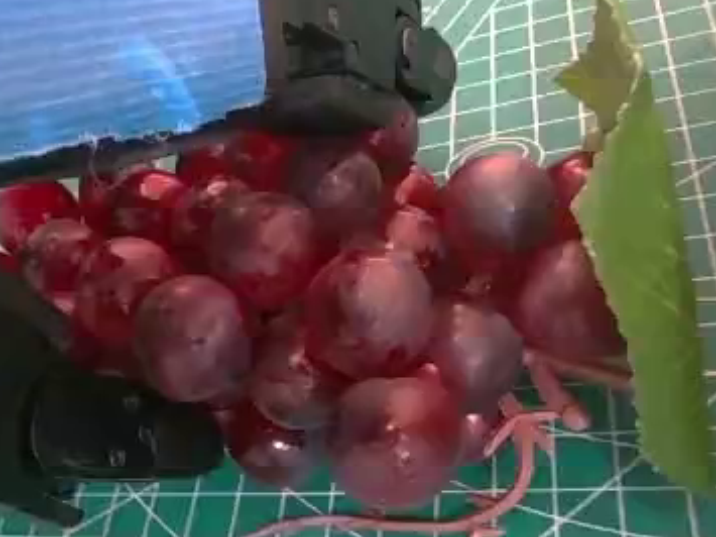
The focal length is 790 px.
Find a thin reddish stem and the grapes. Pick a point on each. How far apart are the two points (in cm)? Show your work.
Thin reddish stem: pixel (497, 509), depth ≈ 12.9 cm
Grapes: pixel (337, 295), depth ≈ 9.6 cm
Offset across the image ≈ 4.6 cm
Depth offset = 12.9 - 9.6 = 3.3 cm
Total distance = sqrt(offset across the image^2 + depth offset^2) = sqrt(4.6^2 + 3.3^2) = 5.7 cm
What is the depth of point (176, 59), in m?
0.07
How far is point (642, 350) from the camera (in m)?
0.10
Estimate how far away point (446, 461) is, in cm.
10.0
